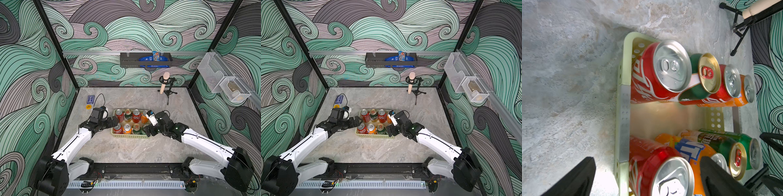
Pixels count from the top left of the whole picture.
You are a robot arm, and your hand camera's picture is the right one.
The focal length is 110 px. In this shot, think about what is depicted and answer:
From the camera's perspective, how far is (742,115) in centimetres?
48.2

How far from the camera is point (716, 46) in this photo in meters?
0.412

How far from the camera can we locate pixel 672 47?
12.1 centimetres

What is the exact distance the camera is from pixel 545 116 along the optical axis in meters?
0.143

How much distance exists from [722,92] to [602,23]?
236mm

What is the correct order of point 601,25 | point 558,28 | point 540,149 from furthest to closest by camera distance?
point 601,25, point 558,28, point 540,149

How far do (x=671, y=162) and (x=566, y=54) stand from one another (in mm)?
202

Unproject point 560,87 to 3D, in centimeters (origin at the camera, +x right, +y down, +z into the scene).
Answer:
(-13.6, -1.4, 15.5)

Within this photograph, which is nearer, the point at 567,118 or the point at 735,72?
the point at 567,118

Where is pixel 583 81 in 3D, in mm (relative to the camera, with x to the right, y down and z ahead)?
(-112, -24, 171)

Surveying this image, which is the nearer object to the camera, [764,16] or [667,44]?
[667,44]

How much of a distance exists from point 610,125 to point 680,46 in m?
0.157

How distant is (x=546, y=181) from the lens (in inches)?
5.40

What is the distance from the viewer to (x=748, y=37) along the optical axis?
23.36 inches

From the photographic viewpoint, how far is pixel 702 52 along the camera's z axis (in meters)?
0.359

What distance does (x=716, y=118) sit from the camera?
31.0cm

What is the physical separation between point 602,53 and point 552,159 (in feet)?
0.555
